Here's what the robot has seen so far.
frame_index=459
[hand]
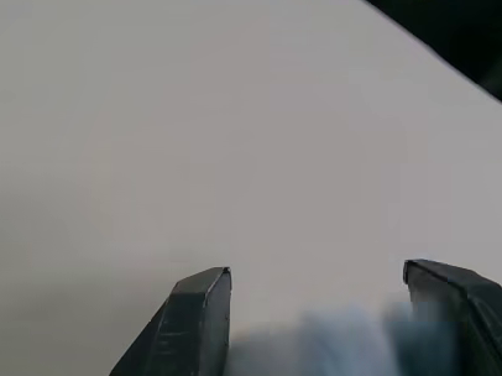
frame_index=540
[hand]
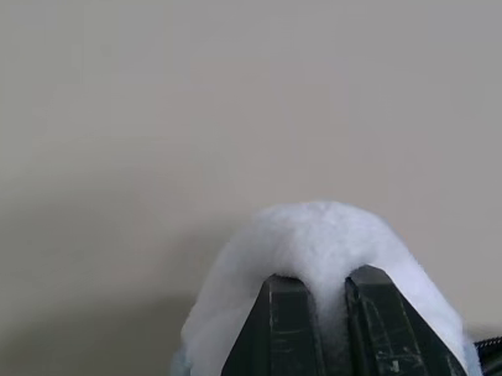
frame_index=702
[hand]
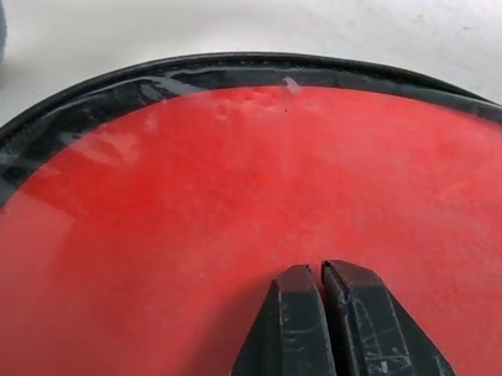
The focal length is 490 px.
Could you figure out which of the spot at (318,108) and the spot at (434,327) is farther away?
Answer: The spot at (318,108).
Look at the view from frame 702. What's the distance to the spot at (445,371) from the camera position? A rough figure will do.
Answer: 6 centimetres.
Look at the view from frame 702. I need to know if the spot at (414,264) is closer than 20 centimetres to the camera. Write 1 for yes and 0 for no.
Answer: 1
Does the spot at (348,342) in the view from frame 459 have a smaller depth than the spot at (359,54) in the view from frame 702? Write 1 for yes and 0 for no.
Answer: 1
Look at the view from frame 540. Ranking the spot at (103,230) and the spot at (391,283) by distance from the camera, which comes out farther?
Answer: The spot at (103,230).
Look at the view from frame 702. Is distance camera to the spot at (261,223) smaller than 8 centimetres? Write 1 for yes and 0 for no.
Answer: 0
